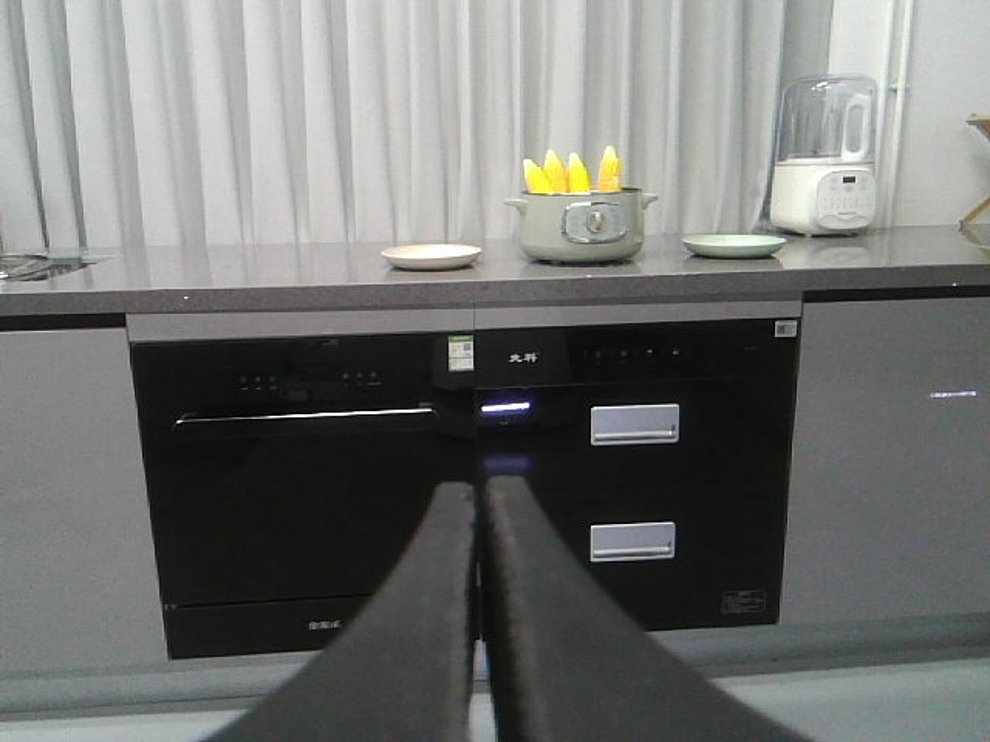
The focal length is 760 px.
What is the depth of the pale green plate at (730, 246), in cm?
138.4
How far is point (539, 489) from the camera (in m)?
1.41
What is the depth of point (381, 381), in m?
1.33
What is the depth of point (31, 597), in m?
1.37
